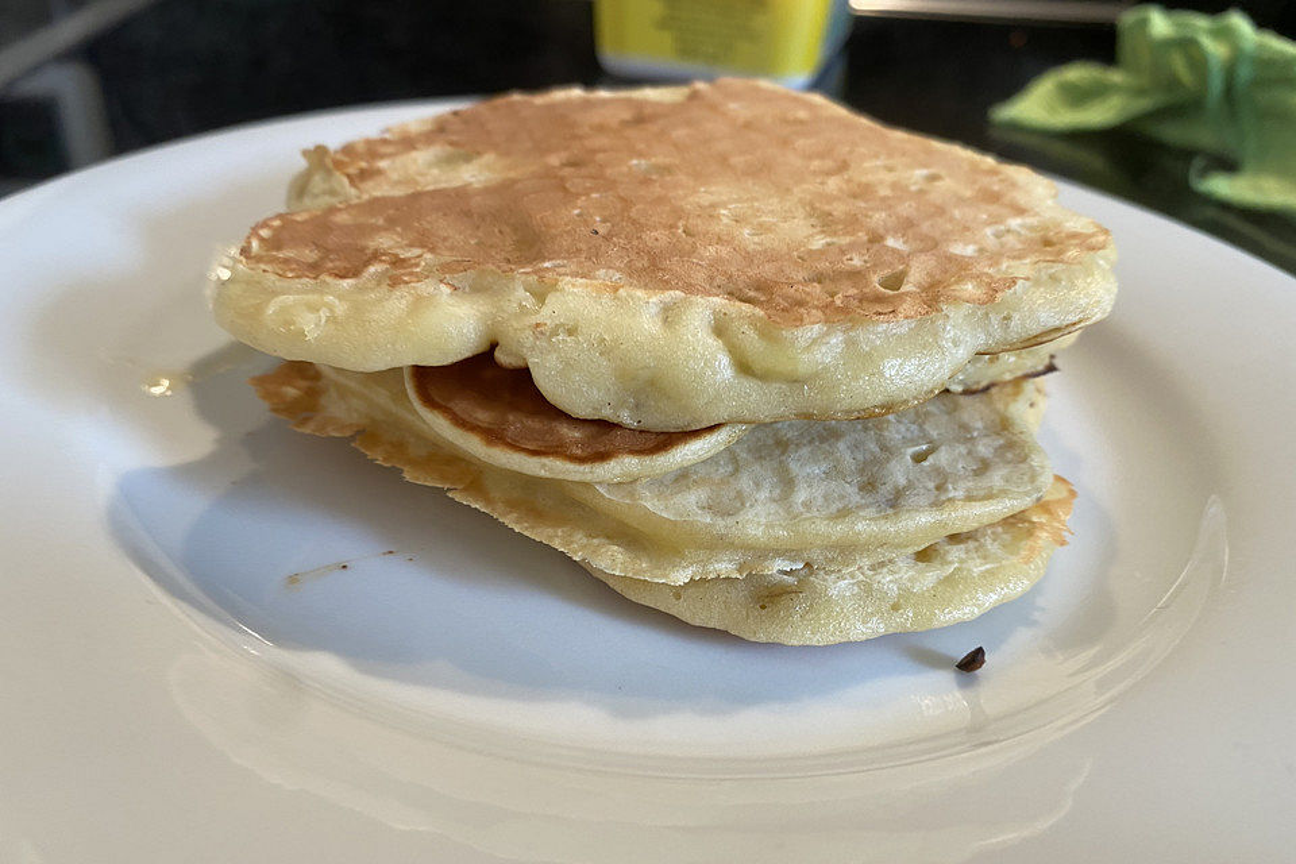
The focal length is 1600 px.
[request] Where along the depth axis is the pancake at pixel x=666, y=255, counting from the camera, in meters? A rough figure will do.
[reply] About 0.23 meters.
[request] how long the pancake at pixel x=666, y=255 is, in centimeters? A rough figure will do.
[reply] About 12 centimeters.
